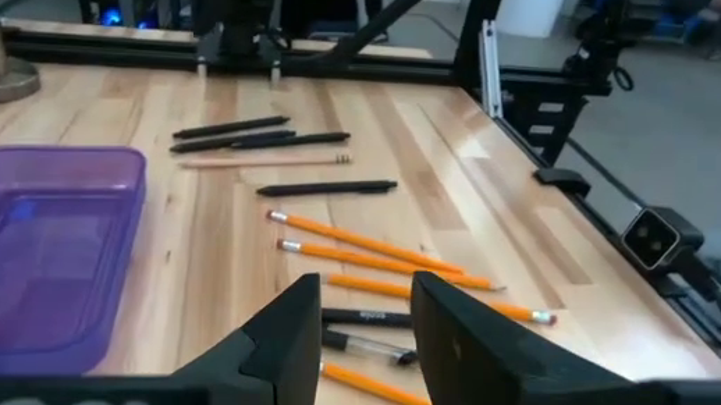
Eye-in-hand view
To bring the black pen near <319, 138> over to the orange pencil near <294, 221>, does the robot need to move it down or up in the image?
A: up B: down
B
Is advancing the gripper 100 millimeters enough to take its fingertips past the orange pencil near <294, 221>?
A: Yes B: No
B
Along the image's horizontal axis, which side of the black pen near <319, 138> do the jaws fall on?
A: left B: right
B
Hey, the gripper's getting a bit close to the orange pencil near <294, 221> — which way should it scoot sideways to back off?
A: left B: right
B
